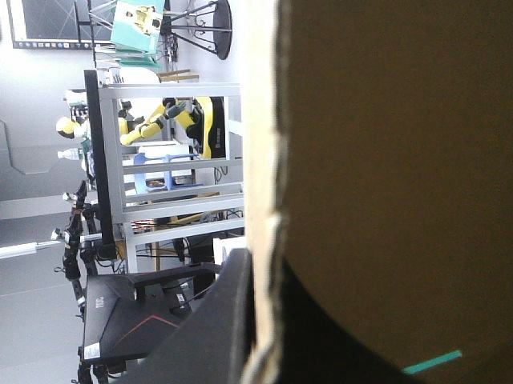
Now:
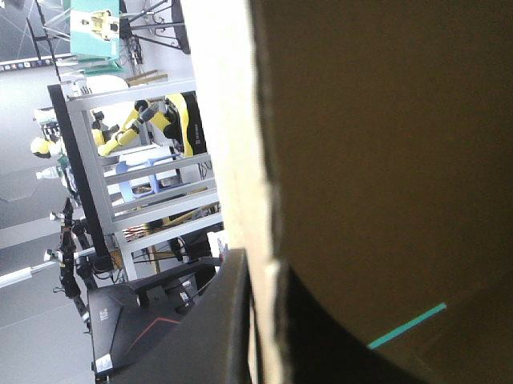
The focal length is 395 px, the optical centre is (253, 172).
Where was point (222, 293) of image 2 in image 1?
on the gripper
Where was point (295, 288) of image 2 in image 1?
on the gripper
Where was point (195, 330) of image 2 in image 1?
on the gripper
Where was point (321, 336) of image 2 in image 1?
on the gripper
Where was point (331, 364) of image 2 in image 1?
on the gripper
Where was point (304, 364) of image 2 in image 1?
on the gripper
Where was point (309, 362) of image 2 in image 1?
on the gripper
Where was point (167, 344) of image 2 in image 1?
on the gripper
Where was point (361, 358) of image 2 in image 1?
on the gripper
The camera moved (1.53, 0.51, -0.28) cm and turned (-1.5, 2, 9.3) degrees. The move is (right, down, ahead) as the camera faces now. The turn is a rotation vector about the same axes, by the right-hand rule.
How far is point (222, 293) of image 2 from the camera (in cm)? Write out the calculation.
Match in image 1: it moves with the camera, so can't triangulate
Depth ~ 8.8 cm
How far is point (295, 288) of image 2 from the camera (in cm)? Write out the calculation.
Match in image 1: it moves with the camera, so can't triangulate
Depth ~ 9.0 cm
